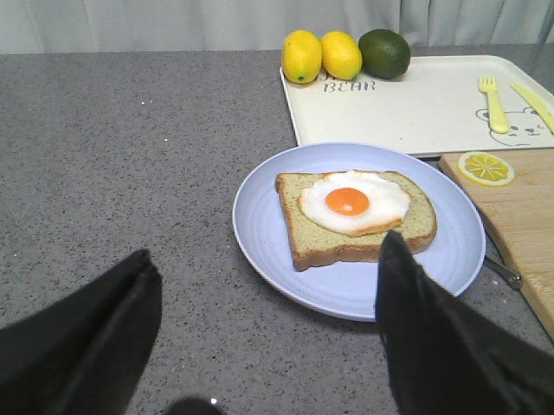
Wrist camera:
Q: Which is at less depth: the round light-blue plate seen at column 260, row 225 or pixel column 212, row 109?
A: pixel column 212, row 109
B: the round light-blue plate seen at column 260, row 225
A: B
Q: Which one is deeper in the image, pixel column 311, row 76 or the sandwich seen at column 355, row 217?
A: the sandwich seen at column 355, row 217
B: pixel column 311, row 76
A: B
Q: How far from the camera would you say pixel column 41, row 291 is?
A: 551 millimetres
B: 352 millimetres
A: B
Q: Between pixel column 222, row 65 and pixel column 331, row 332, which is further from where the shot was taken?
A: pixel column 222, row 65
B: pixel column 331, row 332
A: A
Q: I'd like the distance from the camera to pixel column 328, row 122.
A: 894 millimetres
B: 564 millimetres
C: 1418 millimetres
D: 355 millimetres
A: B
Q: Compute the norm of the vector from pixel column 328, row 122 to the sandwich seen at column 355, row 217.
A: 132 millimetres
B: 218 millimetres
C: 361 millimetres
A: B
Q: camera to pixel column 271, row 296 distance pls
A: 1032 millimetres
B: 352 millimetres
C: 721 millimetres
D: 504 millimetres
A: B
